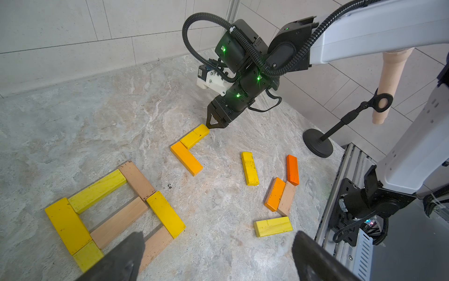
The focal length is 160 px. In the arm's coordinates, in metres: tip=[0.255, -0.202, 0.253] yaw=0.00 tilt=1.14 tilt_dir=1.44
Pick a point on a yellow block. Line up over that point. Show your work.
Yellow block: pixel (83, 200)
Spot straight below the gripper: (181, 262)
Error right in the picture: about -0.185 m
Error up in the picture: about 0.082 m
Picture right, in the arm's axes = (cos(yaw), sin(yaw)) = (cos(0.00), sin(0.00)) = (1.000, 0.000)
Picture up, in the arm's axes = (-sin(yaw), cos(yaw)) = (0.000, 1.000)
Move = error right * picture right + error up * picture up = -0.185 * (1.000, 0.000) + 0.082 * (0.000, 1.000) = (-0.185, 0.082) m
Goal = tip + move = (0.255, -0.202) + (-0.185, 0.082) = (0.070, -0.120) m
Distance to move = sqrt((-0.185)^2 + 0.082^2) = 0.202 m
Lined up to begin with (within 0.02 m)? 0.202 >= 0.02, so no
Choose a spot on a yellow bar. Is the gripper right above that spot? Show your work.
Yellow bar: pixel (64, 219)
Spot straight below the gripper: (181, 262)
Error right in the picture: about -0.199 m
Error up in the picture: about 0.051 m
Picture right, in the arm's axes = (cos(yaw), sin(yaw)) = (cos(0.00), sin(0.00)) = (1.000, 0.000)
Picture up, in the arm's axes = (-sin(yaw), cos(yaw)) = (0.000, 1.000)
Move = error right * picture right + error up * picture up = -0.199 * (1.000, 0.000) + 0.051 * (0.000, 1.000) = (-0.199, 0.051) m
Goal = tip + move = (0.255, -0.202) + (-0.199, 0.051) = (0.056, -0.151) m
Distance to move = sqrt((-0.199)^2 + 0.051^2) = 0.205 m
Lined up (within 0.02 m)? 0.205 >= 0.02, so no
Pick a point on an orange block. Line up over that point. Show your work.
Orange block: pixel (276, 189)
Spot straight below the gripper: (181, 262)
Error right in the picture: about 0.221 m
Error up in the picture: about 0.146 m
Picture right, in the arm's axes = (cos(yaw), sin(yaw)) = (cos(0.00), sin(0.00)) = (1.000, 0.000)
Picture up, in the arm's axes = (-sin(yaw), cos(yaw)) = (0.000, 1.000)
Move = error right * picture right + error up * picture up = 0.221 * (1.000, 0.000) + 0.146 * (0.000, 1.000) = (0.221, 0.146) m
Goal = tip + move = (0.255, -0.202) + (0.221, 0.146) = (0.476, -0.056) m
Distance to move = sqrt(0.221^2 + 0.146^2) = 0.265 m
Lined up to begin with (within 0.02 m)? 0.265 >= 0.02, so no
